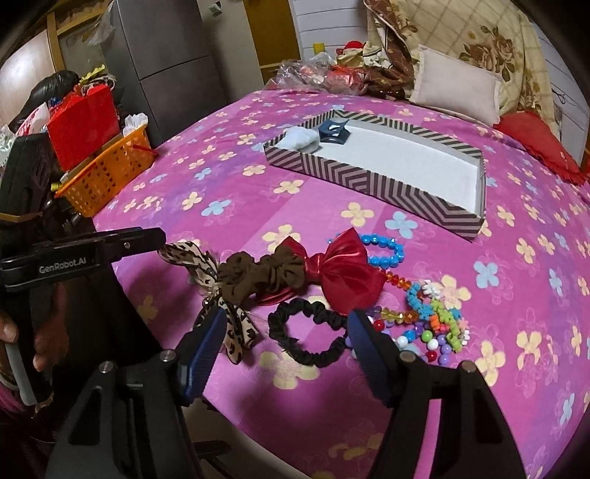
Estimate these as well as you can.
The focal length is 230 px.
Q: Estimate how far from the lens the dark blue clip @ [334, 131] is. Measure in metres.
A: Approx. 0.356 metres
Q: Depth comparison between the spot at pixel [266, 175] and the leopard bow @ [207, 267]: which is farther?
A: The spot at pixel [266, 175]
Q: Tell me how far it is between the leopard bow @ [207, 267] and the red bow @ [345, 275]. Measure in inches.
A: Approx. 5.0 inches
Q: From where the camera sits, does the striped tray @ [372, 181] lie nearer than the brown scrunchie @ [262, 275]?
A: No
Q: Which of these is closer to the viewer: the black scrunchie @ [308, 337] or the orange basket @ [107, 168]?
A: The black scrunchie
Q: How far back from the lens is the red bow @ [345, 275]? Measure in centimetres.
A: Approx. 17.9 centimetres
